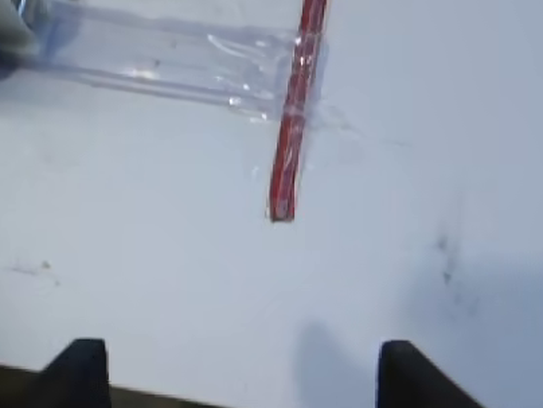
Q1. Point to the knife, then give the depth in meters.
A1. I'd need a view that shows the knife, and this one doesn't.

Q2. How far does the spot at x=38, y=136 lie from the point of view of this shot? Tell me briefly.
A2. I'd estimate 0.283 m.

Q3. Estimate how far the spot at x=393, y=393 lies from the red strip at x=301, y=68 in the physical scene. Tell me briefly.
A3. approx 0.215 m

